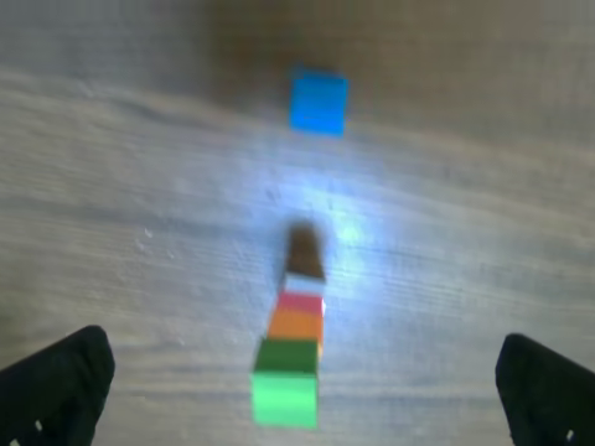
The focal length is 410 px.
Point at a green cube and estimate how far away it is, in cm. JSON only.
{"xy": [285, 366], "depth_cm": 16.6}
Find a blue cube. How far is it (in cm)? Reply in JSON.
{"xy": [319, 86], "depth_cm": 19.6}
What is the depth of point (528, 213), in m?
0.235
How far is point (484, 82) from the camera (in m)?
0.214
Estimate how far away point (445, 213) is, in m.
0.237
